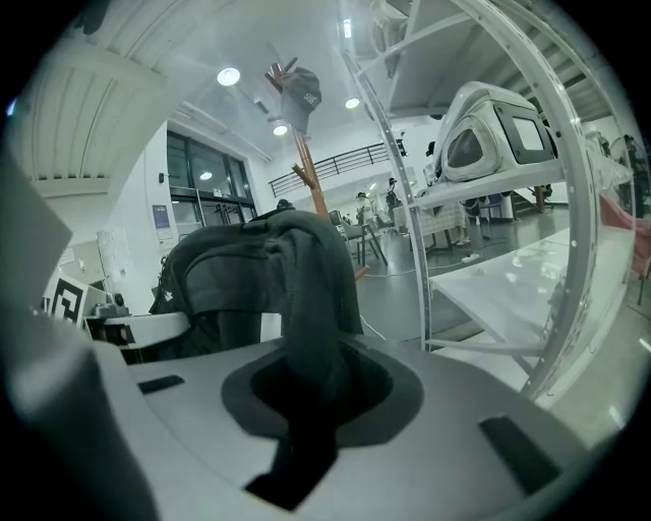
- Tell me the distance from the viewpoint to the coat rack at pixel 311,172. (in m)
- 0.42 m.
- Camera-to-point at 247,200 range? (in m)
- 4.79 m.
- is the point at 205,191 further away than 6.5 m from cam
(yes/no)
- No.
